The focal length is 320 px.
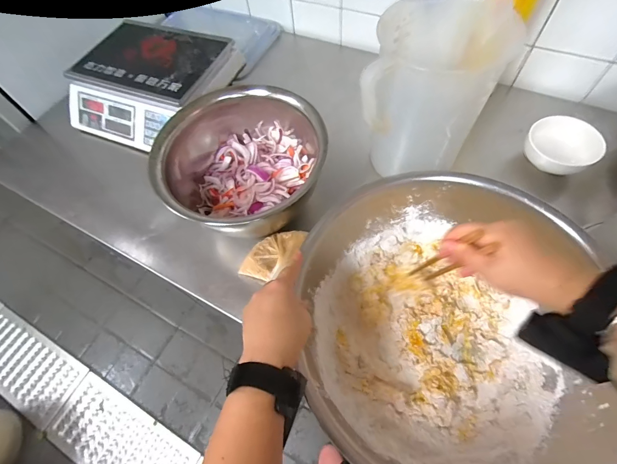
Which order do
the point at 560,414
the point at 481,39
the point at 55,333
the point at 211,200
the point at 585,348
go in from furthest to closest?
the point at 55,333 → the point at 211,200 → the point at 481,39 → the point at 560,414 → the point at 585,348

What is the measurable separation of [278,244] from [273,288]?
206 millimetres

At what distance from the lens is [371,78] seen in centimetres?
44.4

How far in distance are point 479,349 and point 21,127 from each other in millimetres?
1142

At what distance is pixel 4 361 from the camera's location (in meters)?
1.390

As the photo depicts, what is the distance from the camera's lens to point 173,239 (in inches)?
24.73

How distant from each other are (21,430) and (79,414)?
28.0cm

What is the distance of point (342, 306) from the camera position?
515 millimetres

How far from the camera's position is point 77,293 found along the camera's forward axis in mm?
1439

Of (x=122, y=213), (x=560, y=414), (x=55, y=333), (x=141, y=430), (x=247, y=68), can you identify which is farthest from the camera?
(x=55, y=333)

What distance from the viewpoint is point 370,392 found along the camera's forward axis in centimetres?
43.4

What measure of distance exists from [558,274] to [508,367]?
24.5cm

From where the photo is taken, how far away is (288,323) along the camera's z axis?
0.307 m

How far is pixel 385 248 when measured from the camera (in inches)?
21.50

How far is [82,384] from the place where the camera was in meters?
1.288

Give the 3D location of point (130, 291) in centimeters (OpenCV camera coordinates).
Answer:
(-80.1, 26.8, 142.0)

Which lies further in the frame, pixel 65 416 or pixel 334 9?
pixel 65 416

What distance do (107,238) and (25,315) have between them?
1211 mm

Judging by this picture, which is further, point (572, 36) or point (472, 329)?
point (572, 36)

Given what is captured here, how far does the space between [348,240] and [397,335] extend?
164 mm

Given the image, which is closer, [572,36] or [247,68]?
[572,36]

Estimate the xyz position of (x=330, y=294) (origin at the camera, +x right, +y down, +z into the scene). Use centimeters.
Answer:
(3.5, 10.0, 50.3)

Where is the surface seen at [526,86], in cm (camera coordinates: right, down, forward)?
(50.1, -33.3, 72.5)
